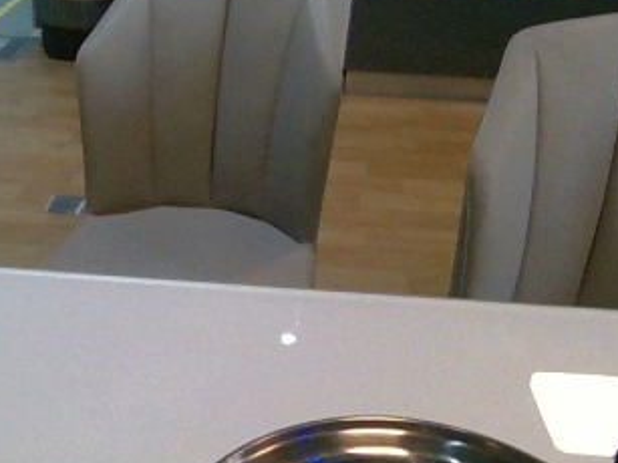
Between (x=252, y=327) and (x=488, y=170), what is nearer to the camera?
(x=252, y=327)

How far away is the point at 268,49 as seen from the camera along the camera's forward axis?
144.4cm

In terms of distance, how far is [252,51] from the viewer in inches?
57.43

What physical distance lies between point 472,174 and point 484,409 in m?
0.531

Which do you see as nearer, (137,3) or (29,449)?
(29,449)

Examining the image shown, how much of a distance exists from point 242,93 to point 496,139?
1.746 ft

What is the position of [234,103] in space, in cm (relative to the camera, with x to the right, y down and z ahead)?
(-14.1, -23.7, 150.3)

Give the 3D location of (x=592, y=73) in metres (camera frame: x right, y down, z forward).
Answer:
(0.394, -0.220, 1.195)

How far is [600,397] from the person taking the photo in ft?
2.310

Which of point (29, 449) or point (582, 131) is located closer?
point (29, 449)

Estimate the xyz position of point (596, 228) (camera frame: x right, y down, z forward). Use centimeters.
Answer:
(42.5, -0.3, 126.0)

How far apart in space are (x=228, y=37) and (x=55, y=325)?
2.895ft

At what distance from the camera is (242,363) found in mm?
692

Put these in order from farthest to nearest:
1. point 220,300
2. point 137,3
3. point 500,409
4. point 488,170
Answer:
point 137,3 → point 488,170 → point 220,300 → point 500,409

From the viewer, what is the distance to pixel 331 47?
54.48 inches

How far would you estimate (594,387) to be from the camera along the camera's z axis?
2.343 ft

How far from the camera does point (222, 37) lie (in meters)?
1.478

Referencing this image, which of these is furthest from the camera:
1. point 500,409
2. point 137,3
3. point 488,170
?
point 137,3

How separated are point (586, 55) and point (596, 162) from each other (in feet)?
0.497

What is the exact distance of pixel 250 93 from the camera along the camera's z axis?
4.865ft

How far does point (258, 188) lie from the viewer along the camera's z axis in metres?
1.551

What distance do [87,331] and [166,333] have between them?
0.072 m

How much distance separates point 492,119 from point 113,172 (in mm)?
722
